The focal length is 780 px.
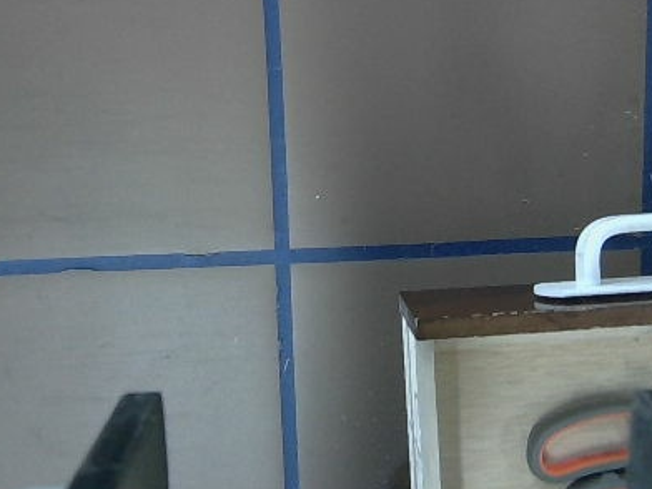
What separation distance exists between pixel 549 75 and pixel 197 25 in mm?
225

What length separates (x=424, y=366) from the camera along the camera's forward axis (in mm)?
347

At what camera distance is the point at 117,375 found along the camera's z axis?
0.522 metres

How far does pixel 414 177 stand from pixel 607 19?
15.7 centimetres

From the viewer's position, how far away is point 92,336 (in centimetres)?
51.8

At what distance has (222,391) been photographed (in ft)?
1.718

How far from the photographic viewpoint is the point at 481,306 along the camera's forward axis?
33.9 centimetres

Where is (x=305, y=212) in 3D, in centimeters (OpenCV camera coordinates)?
(-1.3, -2.1, 50.3)

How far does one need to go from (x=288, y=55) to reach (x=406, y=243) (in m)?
0.142

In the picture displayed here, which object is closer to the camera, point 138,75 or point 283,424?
point 138,75

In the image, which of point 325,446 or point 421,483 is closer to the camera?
point 421,483

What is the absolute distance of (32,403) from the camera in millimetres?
525

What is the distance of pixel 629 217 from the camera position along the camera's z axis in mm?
349

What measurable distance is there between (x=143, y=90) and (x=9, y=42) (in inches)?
3.48

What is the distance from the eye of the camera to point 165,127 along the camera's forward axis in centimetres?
49.4

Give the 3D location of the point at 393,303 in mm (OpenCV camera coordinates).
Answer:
(44, 39, 513)

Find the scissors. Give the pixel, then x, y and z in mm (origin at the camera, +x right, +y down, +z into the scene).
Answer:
(612, 474), at (144, 115, 392)

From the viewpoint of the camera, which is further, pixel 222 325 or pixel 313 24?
pixel 222 325
